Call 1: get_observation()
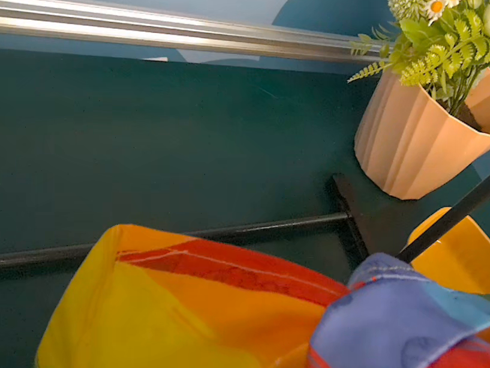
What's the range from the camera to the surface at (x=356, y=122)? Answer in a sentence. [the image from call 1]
Measured from the camera, the surface at (x=356, y=122) is 64.1 cm away.
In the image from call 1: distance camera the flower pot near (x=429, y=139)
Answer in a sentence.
The flower pot near (x=429, y=139) lies at roughly 46.9 cm from the camera.
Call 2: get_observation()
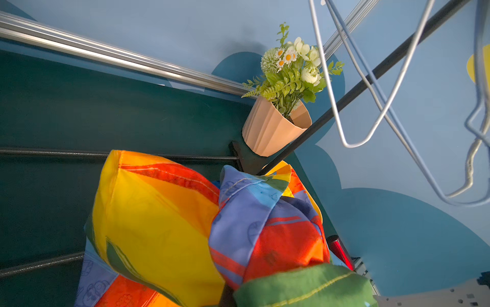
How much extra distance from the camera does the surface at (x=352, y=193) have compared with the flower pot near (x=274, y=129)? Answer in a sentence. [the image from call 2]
The surface at (x=352, y=193) is more remote from the camera than the flower pot near (x=274, y=129) by 13.0 cm.
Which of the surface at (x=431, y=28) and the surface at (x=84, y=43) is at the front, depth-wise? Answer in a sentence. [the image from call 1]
Checking the surface at (x=431, y=28) against the surface at (x=84, y=43), the one with less depth is the surface at (x=431, y=28).
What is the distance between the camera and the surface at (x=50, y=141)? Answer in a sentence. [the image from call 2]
The camera is separated from the surface at (x=50, y=141) by 32.0 cm.
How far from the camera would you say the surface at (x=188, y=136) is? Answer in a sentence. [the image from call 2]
The depth of the surface at (x=188, y=136) is 49.4 cm.
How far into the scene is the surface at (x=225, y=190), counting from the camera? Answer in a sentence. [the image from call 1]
The surface at (x=225, y=190) appears at a camera distance of 50.4 cm.
